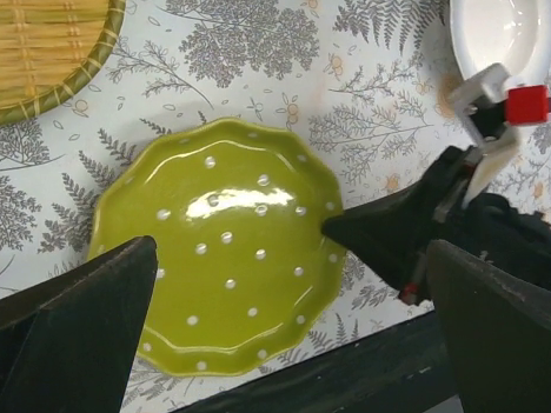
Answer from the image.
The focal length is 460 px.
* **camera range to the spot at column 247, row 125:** 32.4 cm.
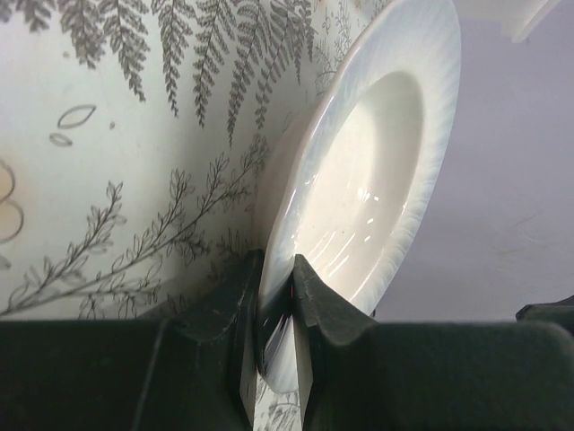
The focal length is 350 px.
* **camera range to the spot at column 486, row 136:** 50.7 cm.
